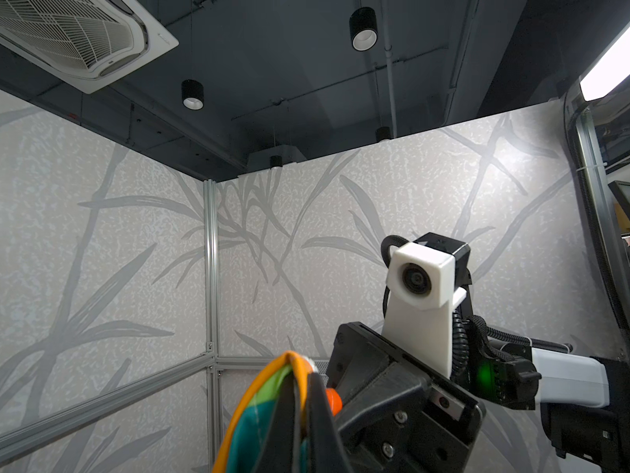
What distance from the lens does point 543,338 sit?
617 mm

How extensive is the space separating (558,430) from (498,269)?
1.184 feet

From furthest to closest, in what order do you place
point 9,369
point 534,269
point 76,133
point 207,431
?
point 207,431 > point 534,269 > point 76,133 > point 9,369

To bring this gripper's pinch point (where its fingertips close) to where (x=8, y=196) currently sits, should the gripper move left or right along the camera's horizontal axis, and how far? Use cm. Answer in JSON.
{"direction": "left", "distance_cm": 53.8}

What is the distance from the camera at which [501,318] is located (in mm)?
648

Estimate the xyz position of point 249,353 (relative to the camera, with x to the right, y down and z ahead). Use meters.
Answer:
(-0.212, 0.350, 0.843)

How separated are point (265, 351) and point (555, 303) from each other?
749mm

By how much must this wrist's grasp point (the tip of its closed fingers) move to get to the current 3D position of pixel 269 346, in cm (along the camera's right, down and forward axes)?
(-13.8, 27.0, 73.1)

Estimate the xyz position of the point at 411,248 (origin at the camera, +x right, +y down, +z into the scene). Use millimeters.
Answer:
(60, 7, 171)

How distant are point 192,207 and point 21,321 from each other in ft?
1.622

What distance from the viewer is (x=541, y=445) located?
0.596 meters

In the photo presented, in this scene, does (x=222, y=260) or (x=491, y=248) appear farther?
(x=222, y=260)

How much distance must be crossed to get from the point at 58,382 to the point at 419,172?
3.015ft

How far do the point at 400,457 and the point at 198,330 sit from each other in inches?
31.81

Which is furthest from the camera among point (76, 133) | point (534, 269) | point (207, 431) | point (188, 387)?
point (207, 431)

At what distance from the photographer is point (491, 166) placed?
68.9 centimetres

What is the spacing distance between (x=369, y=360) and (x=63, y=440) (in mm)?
662

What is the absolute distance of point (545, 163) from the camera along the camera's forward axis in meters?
0.654

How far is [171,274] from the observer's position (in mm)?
760

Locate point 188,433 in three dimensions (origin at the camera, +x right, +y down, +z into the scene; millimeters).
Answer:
(-368, 531, 753)

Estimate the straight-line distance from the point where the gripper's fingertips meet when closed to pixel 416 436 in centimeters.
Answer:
12.6

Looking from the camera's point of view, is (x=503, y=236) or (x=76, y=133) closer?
(x=76, y=133)

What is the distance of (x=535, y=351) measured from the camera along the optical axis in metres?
0.326

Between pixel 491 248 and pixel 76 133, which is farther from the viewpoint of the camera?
pixel 491 248

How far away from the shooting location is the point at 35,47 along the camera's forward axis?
157.3 cm

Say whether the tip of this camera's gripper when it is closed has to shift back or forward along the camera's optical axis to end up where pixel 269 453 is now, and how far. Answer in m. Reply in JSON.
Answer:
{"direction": "back", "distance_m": 0.032}

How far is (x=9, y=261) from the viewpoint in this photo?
1.438ft
